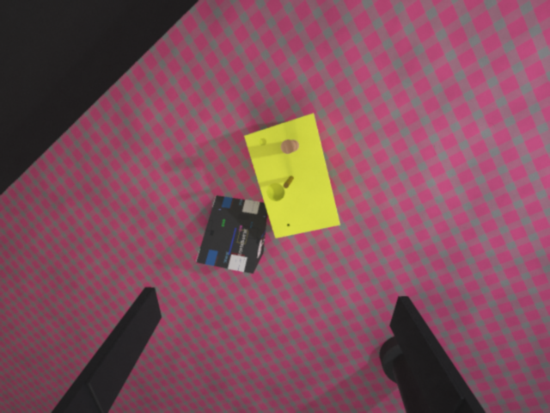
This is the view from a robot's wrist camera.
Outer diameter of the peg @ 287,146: 1.3 centimeters
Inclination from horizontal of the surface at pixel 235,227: 37°
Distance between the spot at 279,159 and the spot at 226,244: 14.7 centimeters
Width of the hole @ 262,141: 0.9 centimeters
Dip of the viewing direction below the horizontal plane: 71°
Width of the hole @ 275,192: 2.3 centimeters
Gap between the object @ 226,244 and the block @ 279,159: 1.1 centimeters
